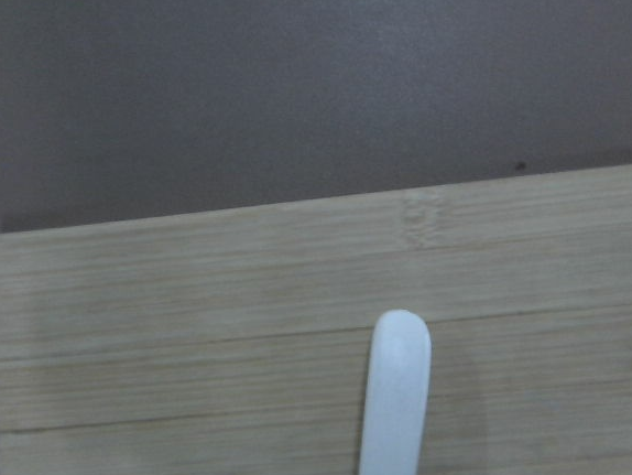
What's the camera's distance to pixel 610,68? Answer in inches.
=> About 6.8 in from the camera.
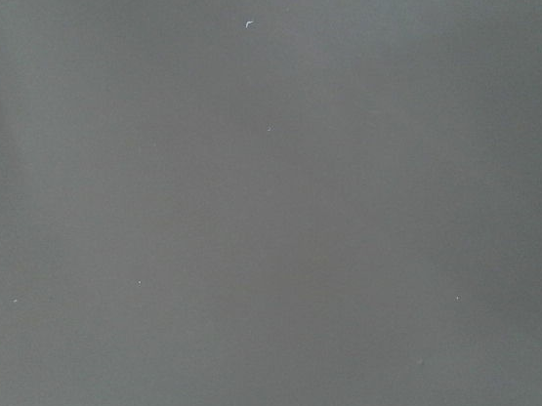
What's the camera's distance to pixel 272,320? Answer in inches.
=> About 13.4 in from the camera.
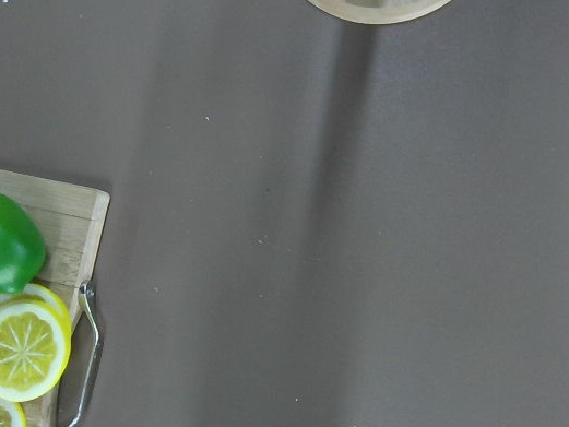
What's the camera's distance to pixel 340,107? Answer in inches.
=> About 12.8 in from the camera.
